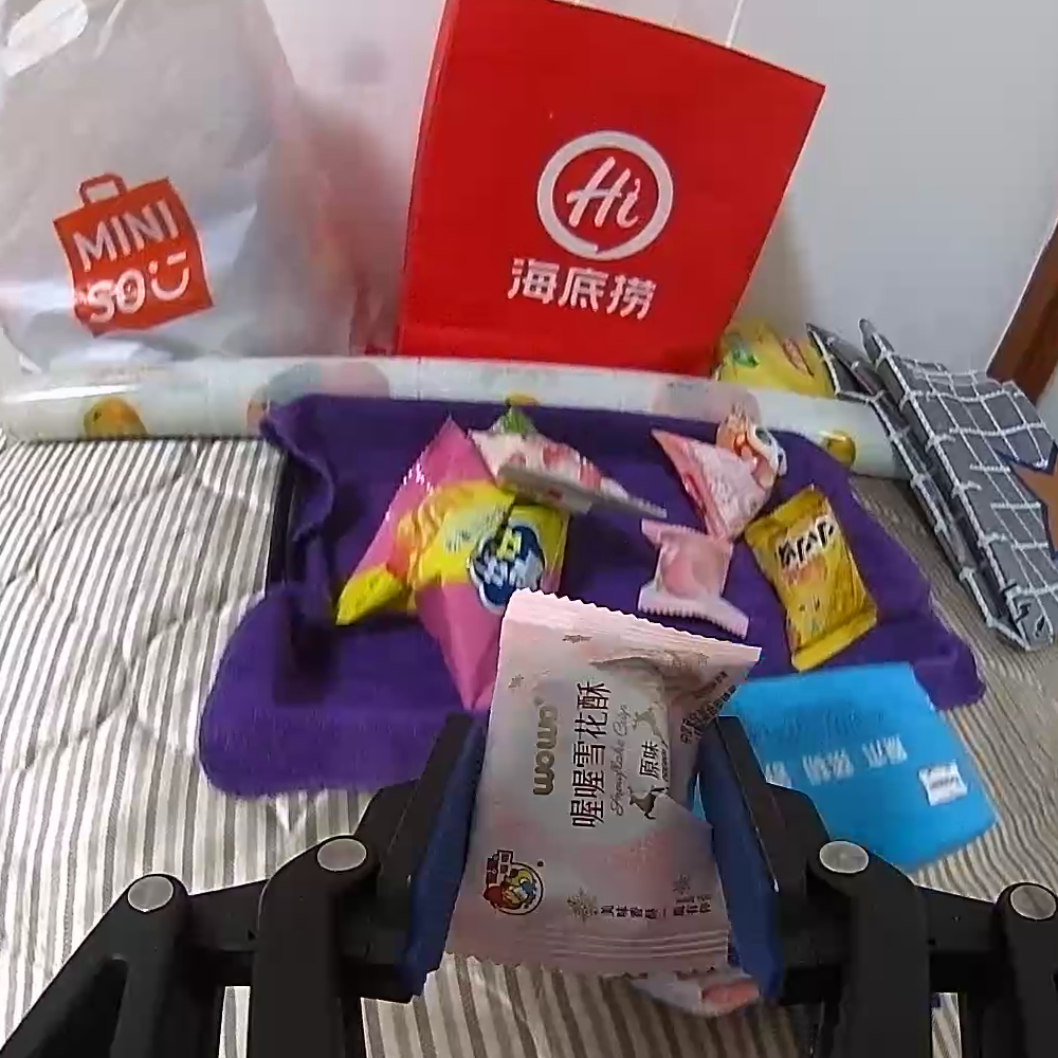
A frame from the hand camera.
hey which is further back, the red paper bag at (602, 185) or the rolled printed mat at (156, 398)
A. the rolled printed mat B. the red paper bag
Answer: B
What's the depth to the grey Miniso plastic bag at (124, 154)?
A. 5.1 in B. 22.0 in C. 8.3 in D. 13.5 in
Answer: C
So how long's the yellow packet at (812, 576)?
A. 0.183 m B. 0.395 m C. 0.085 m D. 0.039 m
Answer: C
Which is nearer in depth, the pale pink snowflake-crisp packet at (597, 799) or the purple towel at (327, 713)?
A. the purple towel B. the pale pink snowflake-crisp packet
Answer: B
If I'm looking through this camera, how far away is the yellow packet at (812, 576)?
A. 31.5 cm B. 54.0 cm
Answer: A
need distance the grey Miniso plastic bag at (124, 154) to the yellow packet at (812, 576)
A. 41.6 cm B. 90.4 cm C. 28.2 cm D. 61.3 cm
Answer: A
